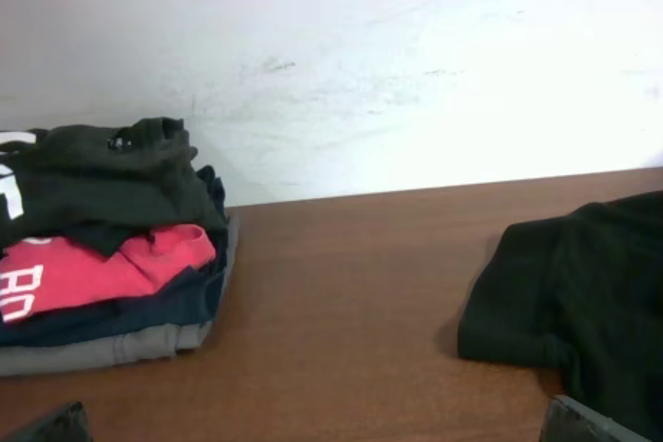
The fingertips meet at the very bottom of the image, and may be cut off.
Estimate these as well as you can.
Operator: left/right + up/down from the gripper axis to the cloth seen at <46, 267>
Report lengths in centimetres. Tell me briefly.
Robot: Shift 21.1 cm to the left and 9.1 cm down.
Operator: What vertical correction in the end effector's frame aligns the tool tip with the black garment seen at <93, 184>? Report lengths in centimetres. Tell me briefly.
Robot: It's 3.9 cm down.
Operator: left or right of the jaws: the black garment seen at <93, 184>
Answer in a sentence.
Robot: In this image, the black garment seen at <93, 184> sits on the gripper's left.
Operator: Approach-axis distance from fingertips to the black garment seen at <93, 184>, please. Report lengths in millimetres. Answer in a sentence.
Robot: The approach depth from the fingertips to the black garment seen at <93, 184> is about 296 mm.
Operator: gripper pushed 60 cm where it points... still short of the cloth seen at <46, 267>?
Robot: No
